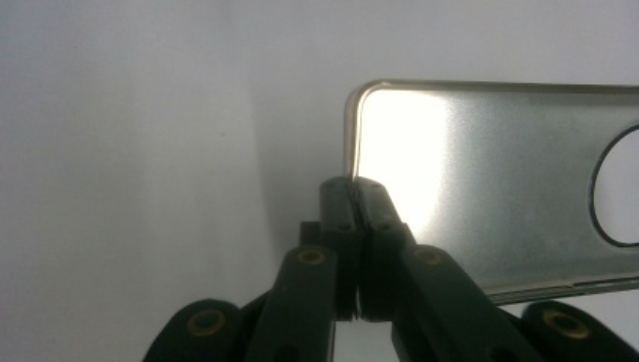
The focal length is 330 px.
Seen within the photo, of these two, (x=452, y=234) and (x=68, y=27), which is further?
(x=68, y=27)

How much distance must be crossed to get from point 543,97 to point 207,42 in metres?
0.134

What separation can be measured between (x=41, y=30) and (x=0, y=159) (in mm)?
52

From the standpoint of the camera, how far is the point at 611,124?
10.7cm

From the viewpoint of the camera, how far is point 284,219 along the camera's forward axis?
0.147 metres

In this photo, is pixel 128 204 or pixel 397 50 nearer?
pixel 128 204

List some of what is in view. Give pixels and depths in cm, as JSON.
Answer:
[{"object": "case", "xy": [489, 181], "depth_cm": 10.2}]

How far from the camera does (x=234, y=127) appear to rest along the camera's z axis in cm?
14.6

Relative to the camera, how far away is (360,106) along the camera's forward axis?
0.304 ft

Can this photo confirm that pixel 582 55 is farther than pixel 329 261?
Yes

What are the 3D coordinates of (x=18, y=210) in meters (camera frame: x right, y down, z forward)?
(-0.109, 0.010, 0.117)

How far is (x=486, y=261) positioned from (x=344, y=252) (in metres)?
0.062

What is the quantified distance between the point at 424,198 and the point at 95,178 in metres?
0.122

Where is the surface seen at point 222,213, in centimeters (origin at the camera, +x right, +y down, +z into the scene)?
(-4.1, 1.4, 13.9)

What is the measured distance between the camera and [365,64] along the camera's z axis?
0.174m

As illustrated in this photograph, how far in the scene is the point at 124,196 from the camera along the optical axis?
0.421 feet

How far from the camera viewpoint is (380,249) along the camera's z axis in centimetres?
7.0

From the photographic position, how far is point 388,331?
154 mm
